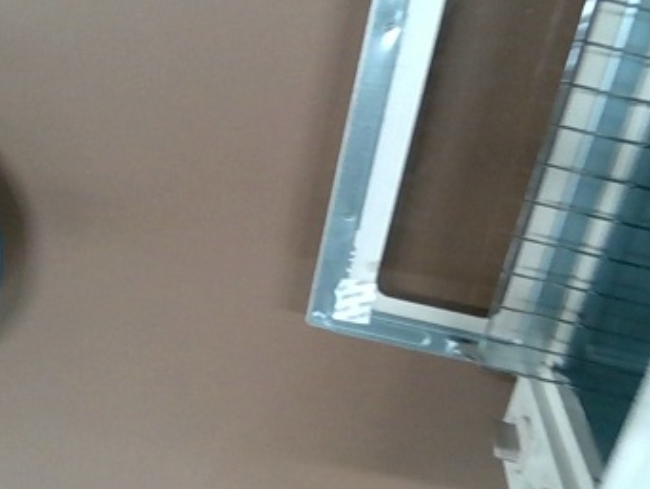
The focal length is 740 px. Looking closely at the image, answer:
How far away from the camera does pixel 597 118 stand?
455mm

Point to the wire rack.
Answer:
[641, 181]

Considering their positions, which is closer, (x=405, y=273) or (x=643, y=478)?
(x=643, y=478)

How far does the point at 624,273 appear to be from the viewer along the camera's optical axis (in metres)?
0.481

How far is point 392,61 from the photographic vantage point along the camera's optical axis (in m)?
0.448

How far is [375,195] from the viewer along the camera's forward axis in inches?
18.84

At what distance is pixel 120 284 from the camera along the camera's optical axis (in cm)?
54.6

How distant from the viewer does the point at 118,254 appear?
1.761ft

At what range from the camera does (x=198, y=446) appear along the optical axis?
593 millimetres

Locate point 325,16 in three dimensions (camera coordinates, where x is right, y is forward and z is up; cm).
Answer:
(0.1, 47.1, 14.6)

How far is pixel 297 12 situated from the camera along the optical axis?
0.470m

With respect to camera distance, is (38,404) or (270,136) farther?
(38,404)

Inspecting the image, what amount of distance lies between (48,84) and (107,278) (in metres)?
0.143

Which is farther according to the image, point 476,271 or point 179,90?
point 476,271

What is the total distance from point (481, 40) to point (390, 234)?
0.145 meters

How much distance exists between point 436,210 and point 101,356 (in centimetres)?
28.0

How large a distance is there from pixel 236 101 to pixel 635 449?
0.321 m

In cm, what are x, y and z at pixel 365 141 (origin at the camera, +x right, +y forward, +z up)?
(2.6, 46.7, 6.5)
